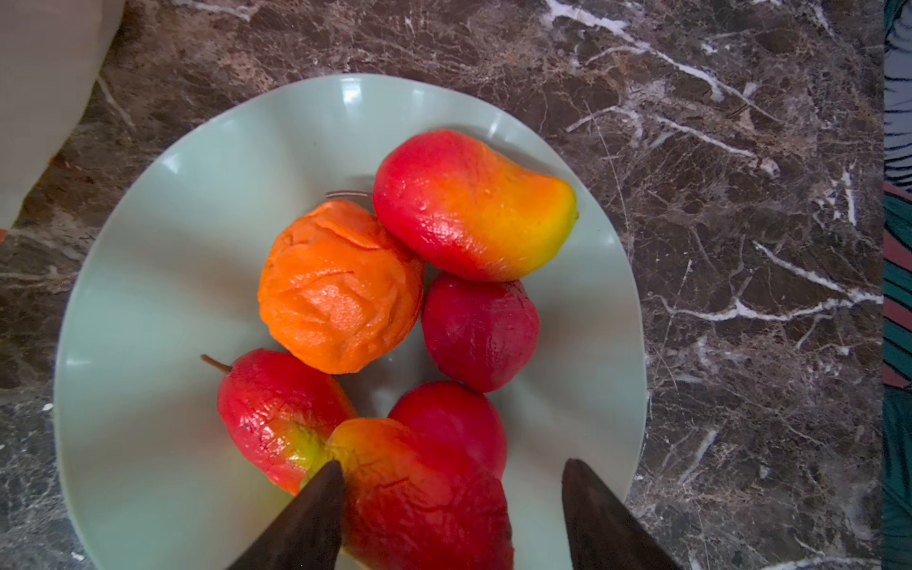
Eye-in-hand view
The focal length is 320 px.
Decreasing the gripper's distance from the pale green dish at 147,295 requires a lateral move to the left.
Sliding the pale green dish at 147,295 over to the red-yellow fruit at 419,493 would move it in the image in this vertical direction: down.
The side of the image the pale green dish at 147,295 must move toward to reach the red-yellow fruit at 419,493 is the right.
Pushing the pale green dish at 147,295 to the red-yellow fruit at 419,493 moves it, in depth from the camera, closer
